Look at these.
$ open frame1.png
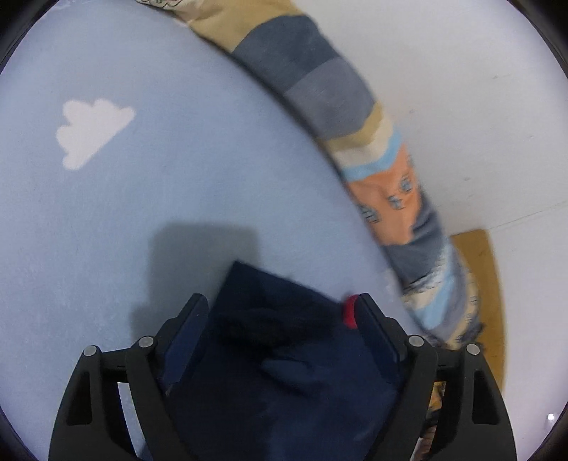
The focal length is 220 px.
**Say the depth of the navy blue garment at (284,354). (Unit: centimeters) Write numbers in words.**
Nineteen centimetres.

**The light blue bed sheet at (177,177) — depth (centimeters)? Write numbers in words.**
Eighteen centimetres.

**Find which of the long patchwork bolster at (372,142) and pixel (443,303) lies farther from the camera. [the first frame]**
Pixel (443,303).

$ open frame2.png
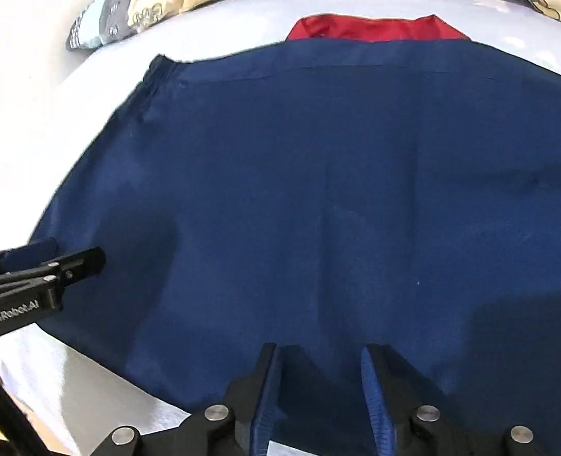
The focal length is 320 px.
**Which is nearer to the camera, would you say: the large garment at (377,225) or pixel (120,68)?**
The large garment at (377,225).

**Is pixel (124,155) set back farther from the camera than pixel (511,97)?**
Yes.

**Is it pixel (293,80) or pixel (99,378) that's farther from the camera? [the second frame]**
Pixel (293,80).

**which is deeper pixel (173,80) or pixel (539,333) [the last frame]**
Pixel (173,80).

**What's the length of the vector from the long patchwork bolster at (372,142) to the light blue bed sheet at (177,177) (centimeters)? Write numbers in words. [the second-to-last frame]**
Thirty centimetres.

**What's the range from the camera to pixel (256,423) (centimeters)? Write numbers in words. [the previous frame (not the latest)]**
Fourteen centimetres.

